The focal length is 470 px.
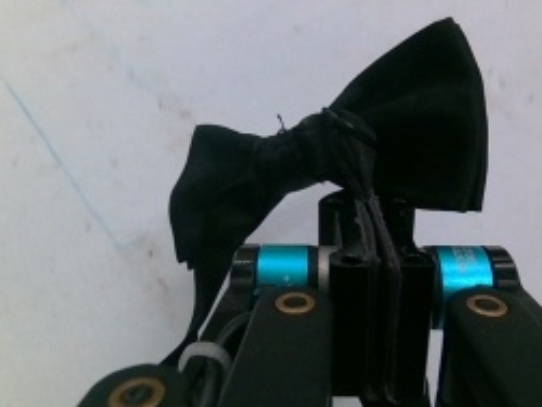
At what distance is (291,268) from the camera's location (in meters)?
0.09

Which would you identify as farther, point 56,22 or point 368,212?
point 56,22

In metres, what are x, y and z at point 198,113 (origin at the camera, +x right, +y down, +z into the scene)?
(-0.035, -0.045, 0.238)

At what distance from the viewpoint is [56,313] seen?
0.19 meters

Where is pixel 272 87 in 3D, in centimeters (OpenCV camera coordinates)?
(0.1, -6.0, 24.4)

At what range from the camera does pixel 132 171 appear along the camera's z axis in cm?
22.2

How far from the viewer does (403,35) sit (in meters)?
0.26

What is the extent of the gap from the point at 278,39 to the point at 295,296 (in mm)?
216

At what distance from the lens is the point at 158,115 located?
0.787ft

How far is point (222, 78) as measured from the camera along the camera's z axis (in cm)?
25.0

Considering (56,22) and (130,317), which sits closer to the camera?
(130,317)

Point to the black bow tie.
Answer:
(345, 169)

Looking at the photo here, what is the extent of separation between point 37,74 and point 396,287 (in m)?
0.25

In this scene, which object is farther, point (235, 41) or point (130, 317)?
point (235, 41)

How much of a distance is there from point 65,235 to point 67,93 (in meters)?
0.09

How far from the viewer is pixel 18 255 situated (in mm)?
204

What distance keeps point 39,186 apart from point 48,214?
1.7 cm

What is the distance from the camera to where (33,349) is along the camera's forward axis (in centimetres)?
18.2
